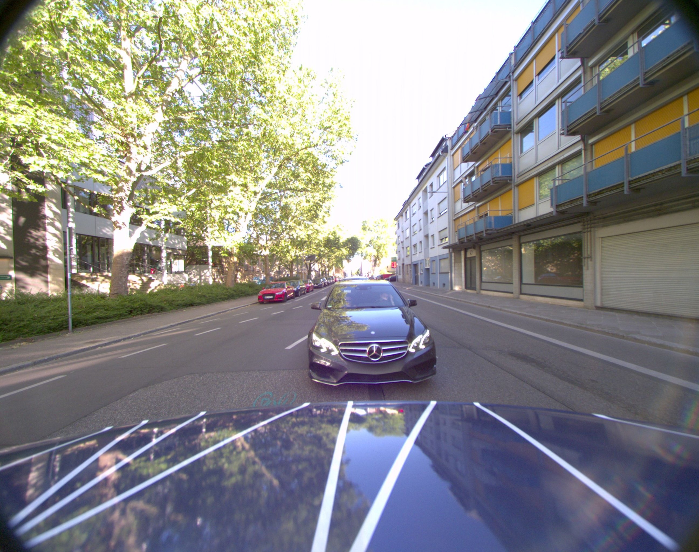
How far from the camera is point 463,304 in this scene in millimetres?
14072

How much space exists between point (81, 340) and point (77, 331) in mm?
837

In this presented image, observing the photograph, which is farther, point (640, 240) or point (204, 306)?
point (204, 306)

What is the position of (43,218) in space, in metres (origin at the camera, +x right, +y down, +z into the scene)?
(-16.68, -3.27, 13.32)

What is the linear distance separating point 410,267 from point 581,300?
29292mm

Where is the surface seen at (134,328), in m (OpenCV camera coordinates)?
(-7.84, 1.79, 8.90)

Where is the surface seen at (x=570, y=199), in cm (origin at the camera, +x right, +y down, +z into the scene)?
(722, -259, 806)

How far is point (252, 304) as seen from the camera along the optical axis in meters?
16.1

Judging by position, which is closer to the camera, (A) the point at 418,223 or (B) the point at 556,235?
(B) the point at 556,235

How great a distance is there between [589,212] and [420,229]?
2394 cm

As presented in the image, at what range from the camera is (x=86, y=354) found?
6.15 m

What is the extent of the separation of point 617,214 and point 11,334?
17985mm

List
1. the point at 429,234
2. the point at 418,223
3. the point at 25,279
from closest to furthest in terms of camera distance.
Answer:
the point at 25,279, the point at 429,234, the point at 418,223

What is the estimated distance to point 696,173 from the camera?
202 inches

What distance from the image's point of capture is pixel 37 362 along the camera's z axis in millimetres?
5491

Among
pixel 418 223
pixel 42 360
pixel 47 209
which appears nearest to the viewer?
pixel 42 360

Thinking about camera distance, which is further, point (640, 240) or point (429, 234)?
point (429, 234)

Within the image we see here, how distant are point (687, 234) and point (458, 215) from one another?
14401 mm

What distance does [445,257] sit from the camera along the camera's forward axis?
75.4 ft

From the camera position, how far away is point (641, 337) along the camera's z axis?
19.3 feet

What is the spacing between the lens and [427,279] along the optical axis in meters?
30.1

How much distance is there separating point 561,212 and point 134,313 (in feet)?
54.0

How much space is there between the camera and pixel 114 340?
7.28 meters
